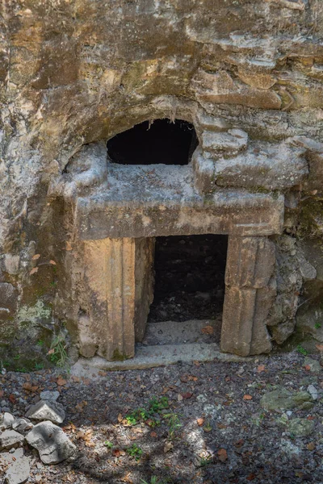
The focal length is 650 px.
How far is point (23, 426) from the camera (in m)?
5.434
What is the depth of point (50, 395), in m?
5.852
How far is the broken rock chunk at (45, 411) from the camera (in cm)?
556.6
